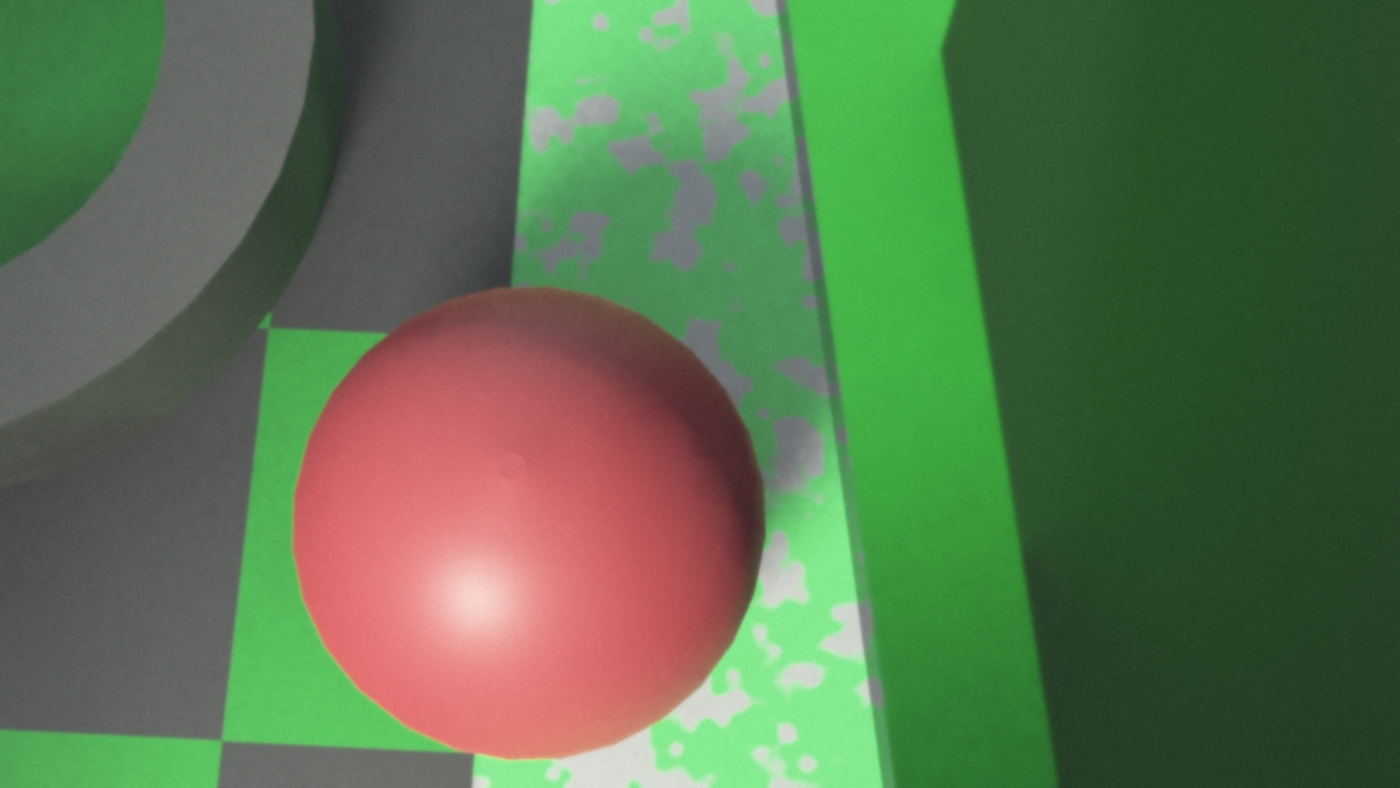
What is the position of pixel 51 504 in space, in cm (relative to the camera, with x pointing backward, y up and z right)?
(-25.9, -1.5, -8.8)

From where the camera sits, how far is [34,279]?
242 millimetres

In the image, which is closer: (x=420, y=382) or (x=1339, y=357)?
(x=420, y=382)

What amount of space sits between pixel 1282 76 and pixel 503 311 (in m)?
0.397

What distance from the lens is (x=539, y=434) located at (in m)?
0.204

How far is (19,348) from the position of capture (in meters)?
0.240

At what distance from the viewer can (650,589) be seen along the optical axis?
0.207m

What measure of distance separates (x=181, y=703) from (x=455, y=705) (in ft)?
0.195

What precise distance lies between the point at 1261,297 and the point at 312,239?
0.396m

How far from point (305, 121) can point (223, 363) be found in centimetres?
3.7

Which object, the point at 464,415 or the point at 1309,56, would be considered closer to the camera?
the point at 464,415

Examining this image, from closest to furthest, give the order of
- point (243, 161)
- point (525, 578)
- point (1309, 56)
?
point (525, 578) → point (243, 161) → point (1309, 56)

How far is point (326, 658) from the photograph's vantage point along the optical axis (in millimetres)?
254

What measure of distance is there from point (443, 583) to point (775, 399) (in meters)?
0.075

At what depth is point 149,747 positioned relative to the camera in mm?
250

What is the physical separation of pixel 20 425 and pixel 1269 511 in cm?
45.4

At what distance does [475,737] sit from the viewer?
0.215m

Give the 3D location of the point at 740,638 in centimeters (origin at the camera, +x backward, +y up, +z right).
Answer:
(-25.5, -3.3, 0.5)

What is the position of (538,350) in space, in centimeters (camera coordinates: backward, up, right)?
(-21.0, 0.5, -1.8)

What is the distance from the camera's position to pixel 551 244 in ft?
0.887

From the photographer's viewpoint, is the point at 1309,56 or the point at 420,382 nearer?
the point at 420,382

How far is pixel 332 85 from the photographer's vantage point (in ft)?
0.871

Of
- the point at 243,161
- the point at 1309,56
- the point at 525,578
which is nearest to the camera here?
the point at 525,578
